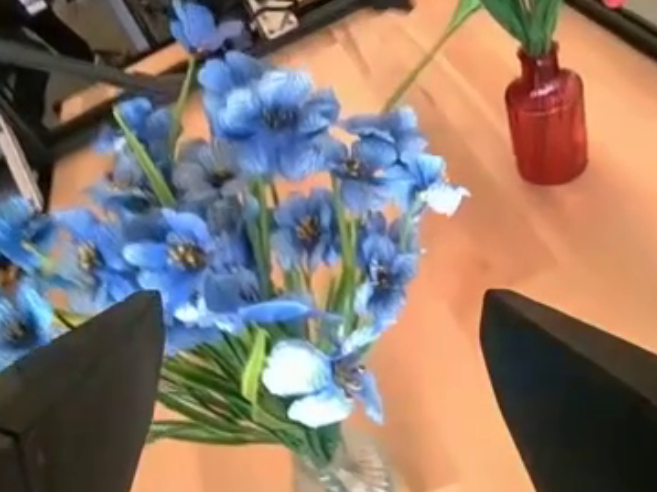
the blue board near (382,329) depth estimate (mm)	Not in frame
